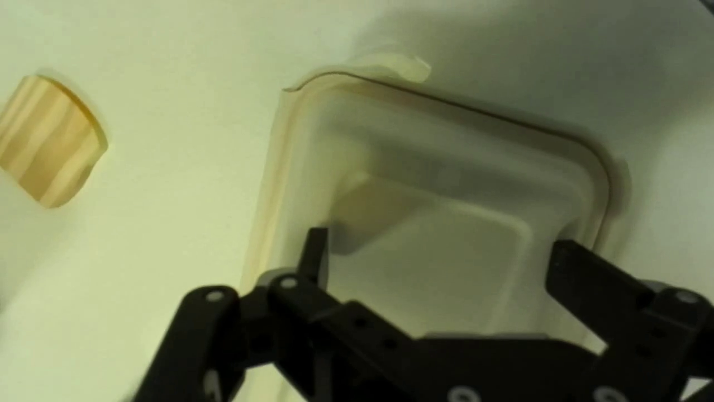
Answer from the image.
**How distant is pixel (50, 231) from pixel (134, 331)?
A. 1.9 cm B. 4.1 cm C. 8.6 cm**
C. 8.6 cm

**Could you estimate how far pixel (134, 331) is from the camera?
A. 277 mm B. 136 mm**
A. 277 mm

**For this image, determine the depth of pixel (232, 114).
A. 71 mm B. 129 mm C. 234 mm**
C. 234 mm

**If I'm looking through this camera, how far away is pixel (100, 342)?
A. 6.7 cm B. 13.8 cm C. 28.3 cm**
C. 28.3 cm

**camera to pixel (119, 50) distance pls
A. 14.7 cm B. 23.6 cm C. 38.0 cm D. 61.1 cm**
B. 23.6 cm

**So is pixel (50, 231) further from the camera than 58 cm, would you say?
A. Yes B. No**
B. No

